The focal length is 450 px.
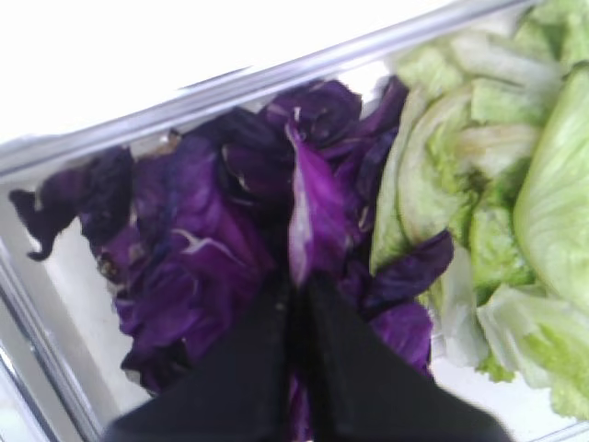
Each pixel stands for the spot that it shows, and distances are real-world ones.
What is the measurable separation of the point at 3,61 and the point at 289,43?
0.087 metres

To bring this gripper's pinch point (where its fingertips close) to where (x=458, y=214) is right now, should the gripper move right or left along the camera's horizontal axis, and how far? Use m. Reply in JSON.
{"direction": "right", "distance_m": 0.054}

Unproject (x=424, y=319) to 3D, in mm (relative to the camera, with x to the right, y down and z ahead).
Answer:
(43, 40, 151)

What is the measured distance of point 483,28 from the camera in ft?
0.464

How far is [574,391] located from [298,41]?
0.140m

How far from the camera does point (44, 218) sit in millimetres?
119

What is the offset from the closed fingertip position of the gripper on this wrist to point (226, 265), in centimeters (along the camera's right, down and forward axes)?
(-2.2, -0.8, 1.4)

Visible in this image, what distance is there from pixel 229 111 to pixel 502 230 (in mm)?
99

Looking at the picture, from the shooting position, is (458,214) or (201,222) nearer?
(201,222)

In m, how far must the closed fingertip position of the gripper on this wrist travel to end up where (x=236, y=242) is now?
0.028

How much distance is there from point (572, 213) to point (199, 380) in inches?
4.82

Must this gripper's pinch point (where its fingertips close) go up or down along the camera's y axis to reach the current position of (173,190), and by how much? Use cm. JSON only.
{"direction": "up", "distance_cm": 3.1}

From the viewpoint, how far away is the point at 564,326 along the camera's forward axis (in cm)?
14.7

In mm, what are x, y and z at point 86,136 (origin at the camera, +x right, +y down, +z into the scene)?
(-52, -16, 113)

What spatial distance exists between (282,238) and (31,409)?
0.387 ft

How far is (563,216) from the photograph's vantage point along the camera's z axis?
0.456 ft

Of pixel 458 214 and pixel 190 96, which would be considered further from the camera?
pixel 458 214

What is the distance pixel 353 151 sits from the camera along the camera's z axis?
14.4 centimetres

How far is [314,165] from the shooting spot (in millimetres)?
121

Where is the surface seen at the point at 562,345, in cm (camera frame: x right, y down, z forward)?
(8.6, 4.7, 14.6)

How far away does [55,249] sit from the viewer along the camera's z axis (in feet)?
0.505

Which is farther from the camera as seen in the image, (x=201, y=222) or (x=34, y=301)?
(x=34, y=301)

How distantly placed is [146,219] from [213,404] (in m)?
0.077

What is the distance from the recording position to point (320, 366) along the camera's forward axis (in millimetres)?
75

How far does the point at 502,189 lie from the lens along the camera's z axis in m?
0.147
